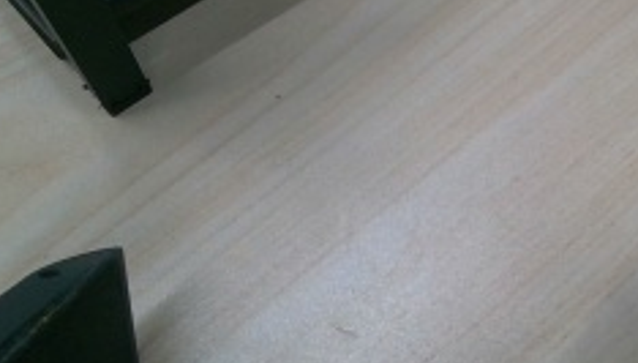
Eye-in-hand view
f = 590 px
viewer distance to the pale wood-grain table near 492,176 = 0.133 m
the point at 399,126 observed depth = 0.141 m
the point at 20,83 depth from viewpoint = 0.156 m
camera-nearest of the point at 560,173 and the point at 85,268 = the point at 85,268
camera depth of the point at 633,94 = 0.143 m
